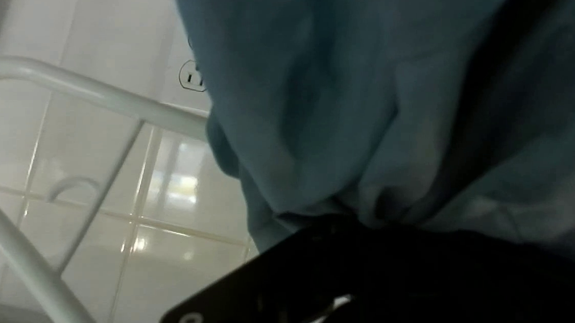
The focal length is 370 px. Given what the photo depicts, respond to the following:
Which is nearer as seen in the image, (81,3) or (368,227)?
(368,227)

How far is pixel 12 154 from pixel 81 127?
74mm

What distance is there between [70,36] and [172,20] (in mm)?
104

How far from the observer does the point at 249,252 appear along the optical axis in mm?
368

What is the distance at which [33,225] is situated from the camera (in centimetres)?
38.1

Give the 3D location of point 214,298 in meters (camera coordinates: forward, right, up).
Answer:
(0.093, -0.018, -0.034)

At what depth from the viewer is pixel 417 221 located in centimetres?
10.8

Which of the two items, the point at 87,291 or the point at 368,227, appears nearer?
the point at 368,227

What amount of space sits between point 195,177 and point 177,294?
0.12m

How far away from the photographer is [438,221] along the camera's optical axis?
105 mm

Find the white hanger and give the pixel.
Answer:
(98, 94)

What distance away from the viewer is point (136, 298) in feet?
1.22

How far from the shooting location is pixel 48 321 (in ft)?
1.22

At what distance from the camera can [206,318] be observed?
3.41 inches

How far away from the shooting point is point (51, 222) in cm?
38.0

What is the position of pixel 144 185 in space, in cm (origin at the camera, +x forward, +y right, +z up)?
(37.7, -14.0, -2.4)

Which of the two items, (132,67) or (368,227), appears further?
(132,67)

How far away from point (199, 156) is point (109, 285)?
153mm
